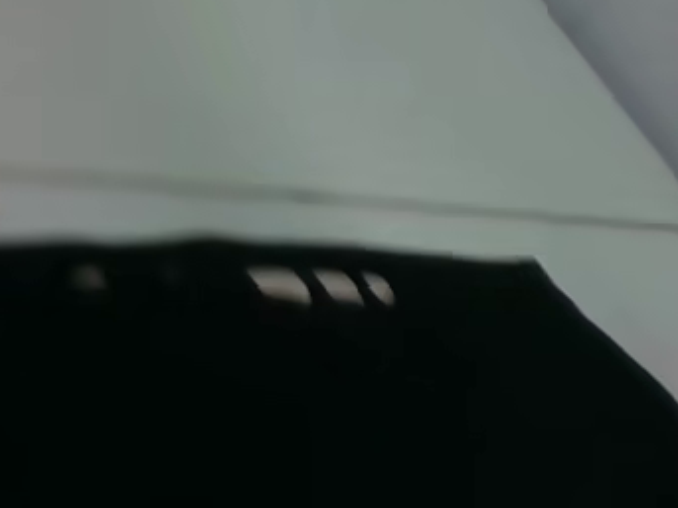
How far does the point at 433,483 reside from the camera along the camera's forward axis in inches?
16.91

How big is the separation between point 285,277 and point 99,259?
0.088 meters

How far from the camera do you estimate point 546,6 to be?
0.990 metres

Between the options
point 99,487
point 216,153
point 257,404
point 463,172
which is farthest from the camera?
point 463,172

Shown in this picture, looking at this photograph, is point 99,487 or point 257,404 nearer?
point 99,487

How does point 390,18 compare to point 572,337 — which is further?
point 390,18

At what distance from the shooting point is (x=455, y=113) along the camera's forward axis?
70.8cm

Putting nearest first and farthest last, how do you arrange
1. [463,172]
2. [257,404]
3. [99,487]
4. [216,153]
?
1. [99,487]
2. [257,404]
3. [216,153]
4. [463,172]

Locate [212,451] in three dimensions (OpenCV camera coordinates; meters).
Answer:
(-0.038, 0.059, 0.364)

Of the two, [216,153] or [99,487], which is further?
[216,153]

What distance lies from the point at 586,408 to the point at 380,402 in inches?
5.41

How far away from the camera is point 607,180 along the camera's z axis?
0.811 meters

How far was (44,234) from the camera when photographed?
0.394 metres

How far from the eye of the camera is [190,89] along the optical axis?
517mm

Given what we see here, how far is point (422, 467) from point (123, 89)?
0.189m

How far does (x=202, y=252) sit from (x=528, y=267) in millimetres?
227

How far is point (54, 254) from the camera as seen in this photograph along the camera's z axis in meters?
0.377

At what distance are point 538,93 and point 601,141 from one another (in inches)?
2.44

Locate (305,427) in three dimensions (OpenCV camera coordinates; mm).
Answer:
(-11, 58, 402)

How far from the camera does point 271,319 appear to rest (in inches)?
16.94

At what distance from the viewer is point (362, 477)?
405 mm

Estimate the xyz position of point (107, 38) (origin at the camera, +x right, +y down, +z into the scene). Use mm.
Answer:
(-97, -91, 499)
